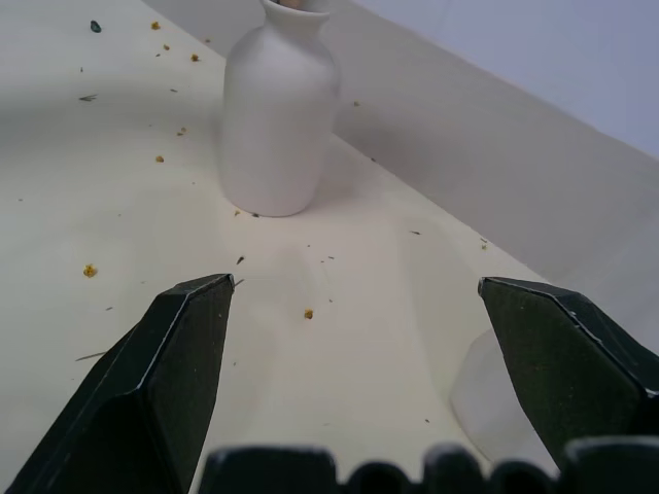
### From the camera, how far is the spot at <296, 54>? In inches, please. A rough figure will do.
9 in

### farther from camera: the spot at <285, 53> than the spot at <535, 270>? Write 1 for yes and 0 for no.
0

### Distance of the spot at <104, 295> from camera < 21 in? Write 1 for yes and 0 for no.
1

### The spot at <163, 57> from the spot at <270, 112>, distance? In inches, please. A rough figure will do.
11 in

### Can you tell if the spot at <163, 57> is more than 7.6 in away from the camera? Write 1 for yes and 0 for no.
1

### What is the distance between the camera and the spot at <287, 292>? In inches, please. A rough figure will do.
10 in

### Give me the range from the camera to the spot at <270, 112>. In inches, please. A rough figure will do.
10 in

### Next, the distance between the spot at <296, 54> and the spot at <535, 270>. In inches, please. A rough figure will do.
11 in

